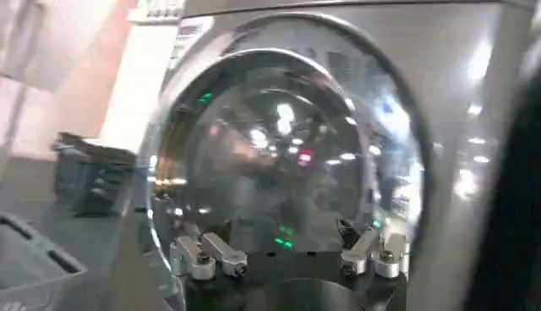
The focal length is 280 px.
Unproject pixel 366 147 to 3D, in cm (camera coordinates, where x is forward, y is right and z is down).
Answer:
(41.5, 13.7, -2.0)

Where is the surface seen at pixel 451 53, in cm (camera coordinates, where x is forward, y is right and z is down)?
(38.3, 24.6, -14.8)

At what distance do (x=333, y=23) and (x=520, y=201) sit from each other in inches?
14.74

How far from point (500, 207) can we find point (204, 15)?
65.9cm

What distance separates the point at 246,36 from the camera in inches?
21.34

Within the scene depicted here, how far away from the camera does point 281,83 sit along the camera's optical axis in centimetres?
52.8

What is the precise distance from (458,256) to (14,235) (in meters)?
1.065

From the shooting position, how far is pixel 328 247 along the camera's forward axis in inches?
18.02

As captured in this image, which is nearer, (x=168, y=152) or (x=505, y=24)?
(x=505, y=24)

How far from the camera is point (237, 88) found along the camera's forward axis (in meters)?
0.571

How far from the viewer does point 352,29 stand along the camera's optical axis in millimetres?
446

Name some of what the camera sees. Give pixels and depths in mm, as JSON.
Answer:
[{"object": "door", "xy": [270, 144], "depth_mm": 532}]

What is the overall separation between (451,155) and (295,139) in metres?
0.244

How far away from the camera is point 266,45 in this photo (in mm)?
515

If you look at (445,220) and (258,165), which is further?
(258,165)

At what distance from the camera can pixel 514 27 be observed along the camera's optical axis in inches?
14.31

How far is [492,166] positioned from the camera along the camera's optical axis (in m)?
0.371
